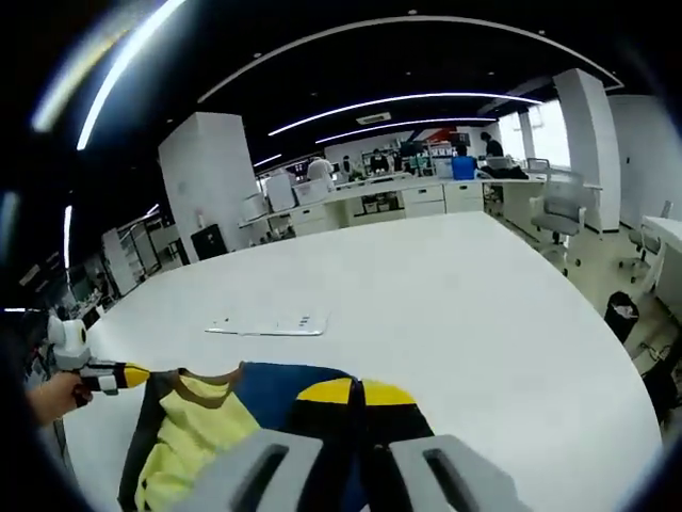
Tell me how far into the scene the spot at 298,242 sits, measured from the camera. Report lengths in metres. The spot at 298,242 sits about 0.872 m away.
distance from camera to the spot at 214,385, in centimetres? 24.3 cm.
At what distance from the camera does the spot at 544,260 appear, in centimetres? Around 35.4 cm.
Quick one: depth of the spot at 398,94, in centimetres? Its depth is about 347.5 cm.
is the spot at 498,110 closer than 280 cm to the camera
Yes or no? no
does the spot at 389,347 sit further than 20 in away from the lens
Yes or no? no
